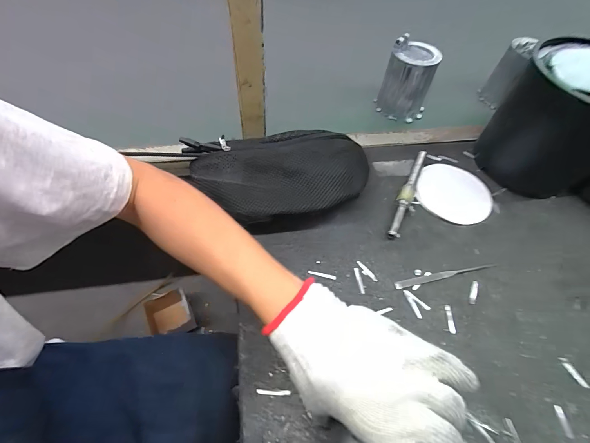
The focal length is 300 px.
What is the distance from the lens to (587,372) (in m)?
0.37

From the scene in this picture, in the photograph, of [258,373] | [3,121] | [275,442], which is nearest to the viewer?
[3,121]

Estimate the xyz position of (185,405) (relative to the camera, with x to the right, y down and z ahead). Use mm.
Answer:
(-138, 232, 384)

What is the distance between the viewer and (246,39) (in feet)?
1.26

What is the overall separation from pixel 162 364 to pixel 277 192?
286 millimetres

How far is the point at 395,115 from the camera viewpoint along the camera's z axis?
60.7 cm

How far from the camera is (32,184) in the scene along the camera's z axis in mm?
226

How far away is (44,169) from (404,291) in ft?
1.32

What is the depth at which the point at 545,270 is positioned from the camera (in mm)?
435

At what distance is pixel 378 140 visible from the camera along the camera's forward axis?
1.903 ft

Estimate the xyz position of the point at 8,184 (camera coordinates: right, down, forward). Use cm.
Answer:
(-19.8, -2.5, 21.1)

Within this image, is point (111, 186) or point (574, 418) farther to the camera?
point (574, 418)

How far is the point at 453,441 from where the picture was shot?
22.5cm

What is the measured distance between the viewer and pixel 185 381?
1.321ft

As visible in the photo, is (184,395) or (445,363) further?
(184,395)

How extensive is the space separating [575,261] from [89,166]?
0.62m

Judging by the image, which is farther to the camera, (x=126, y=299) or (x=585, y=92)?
(x=126, y=299)

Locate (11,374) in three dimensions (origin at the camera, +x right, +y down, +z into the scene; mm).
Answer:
(-231, 124, 248)

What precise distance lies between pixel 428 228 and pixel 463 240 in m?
0.05

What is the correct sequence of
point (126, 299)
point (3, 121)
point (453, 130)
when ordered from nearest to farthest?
point (3, 121) → point (453, 130) → point (126, 299)

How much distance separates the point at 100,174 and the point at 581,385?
1.853 ft

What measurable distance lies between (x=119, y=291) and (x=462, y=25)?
1.63 meters

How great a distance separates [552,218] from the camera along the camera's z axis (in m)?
0.49
